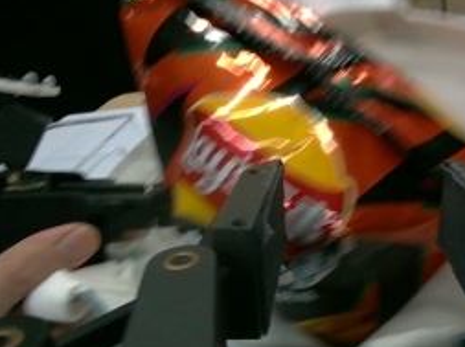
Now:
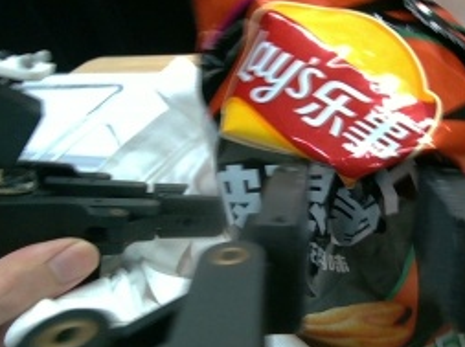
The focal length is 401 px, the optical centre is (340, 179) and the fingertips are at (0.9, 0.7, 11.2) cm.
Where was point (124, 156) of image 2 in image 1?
[129, 164]
